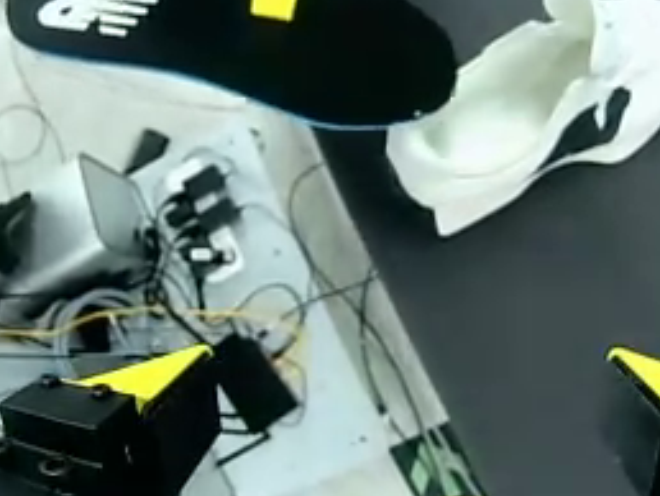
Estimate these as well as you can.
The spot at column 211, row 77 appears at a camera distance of 240 mm.
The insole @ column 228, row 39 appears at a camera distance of 245 mm.
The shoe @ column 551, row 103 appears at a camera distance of 336 mm.
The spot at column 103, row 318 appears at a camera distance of 1138 mm.
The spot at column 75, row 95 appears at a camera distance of 1470 mm.
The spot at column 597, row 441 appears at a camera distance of 366 mm.
